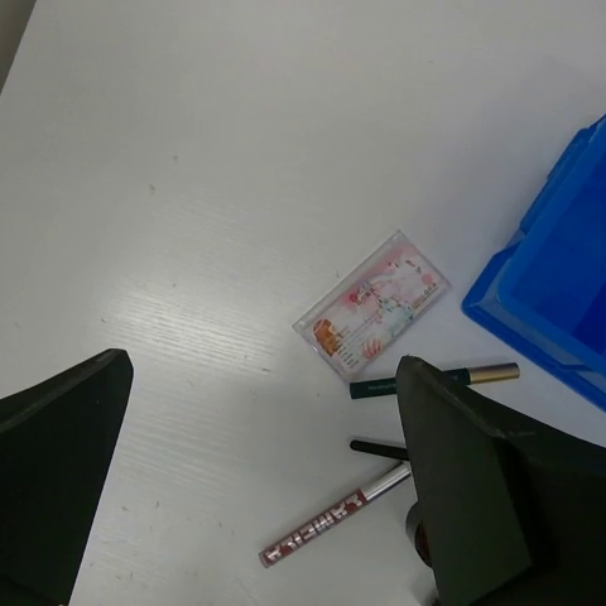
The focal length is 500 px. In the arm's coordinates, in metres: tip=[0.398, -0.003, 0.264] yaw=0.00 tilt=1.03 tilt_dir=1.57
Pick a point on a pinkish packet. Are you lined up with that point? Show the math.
Pinkish packet: at (371, 307)
Going straight down, the gripper lands at: (271, 374)
Offset right in the image ≈ 0.078 m
Offset up in the image ≈ 0.052 m
Image right, in the arm's axes = (cos(yaw), sin(yaw)) = (cos(0.00), sin(0.00)) = (1.000, 0.000)
Image up, in the arm's axes = (-sin(yaw), cos(yaw)) = (0.000, 1.000)
Move = offset right × image right + offset up × image up = 0.078 × (1.000, 0.000) + 0.052 × (0.000, 1.000) = (0.078, 0.052) m
Target = tip + move = (0.398, -0.003) + (0.078, 0.052) = (0.476, 0.049) m
Distance to move = √(0.078² + 0.052²) = 0.094 m
Lined up (within 0.02 m)? 0.094 ≥ 0.02, so no
